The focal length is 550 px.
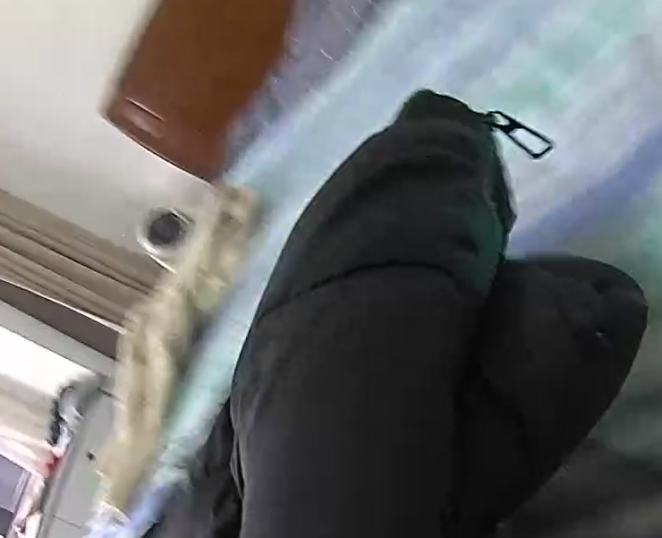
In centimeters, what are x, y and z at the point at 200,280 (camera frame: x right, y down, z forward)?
(-23.1, 1.6, 96.9)

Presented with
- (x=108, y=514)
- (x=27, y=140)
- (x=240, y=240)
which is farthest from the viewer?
(x=27, y=140)

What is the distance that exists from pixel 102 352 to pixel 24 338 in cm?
39.5

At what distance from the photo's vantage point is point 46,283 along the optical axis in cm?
234.6

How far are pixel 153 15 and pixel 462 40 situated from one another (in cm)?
144.7

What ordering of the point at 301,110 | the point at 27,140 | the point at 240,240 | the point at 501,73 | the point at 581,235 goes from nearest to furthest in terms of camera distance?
the point at 581,235, the point at 501,73, the point at 240,240, the point at 301,110, the point at 27,140

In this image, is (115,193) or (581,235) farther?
(115,193)

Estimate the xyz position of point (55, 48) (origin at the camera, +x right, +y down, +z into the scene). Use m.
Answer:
(-1.057, -0.941, 1.879)

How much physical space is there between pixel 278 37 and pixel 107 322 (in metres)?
1.527

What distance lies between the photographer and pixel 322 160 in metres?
0.860

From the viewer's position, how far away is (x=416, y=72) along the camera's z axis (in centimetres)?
69.3

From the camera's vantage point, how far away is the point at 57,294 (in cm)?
234.8

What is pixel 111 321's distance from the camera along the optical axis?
244.0 cm

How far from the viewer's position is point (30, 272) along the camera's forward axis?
2320 mm

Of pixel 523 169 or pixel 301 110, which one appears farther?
pixel 301 110

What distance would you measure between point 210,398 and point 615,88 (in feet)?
1.923

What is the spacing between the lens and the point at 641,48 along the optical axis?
0.293m

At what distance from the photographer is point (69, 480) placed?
2.041m

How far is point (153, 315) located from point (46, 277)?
1652 millimetres

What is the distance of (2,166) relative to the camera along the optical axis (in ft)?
7.631

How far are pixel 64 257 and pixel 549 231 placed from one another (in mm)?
2571

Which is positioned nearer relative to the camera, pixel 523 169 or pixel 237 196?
pixel 523 169

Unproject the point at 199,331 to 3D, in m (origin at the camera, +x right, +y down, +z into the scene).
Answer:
(-0.226, 0.104, 0.932)
